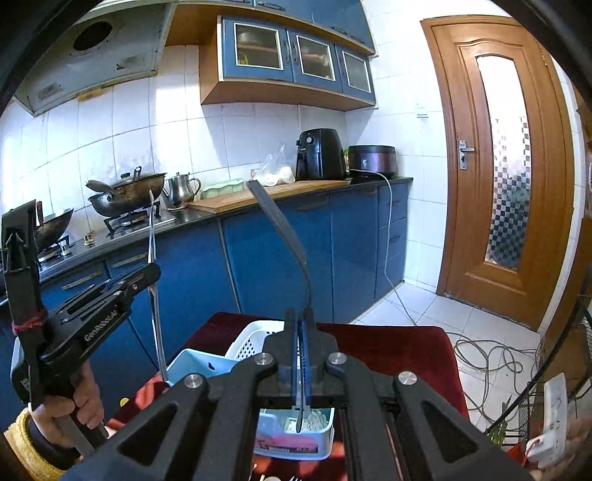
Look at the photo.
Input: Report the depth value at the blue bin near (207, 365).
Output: Estimated at 25.3 cm.
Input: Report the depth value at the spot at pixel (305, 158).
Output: Estimated at 110.7 cm.
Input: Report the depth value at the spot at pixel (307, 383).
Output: Estimated at 7.0 cm.
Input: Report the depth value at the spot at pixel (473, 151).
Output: Estimated at 89.9 cm.
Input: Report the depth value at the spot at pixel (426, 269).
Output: Estimated at 142.3 cm.
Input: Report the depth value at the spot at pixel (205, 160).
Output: Estimated at 102.4 cm.
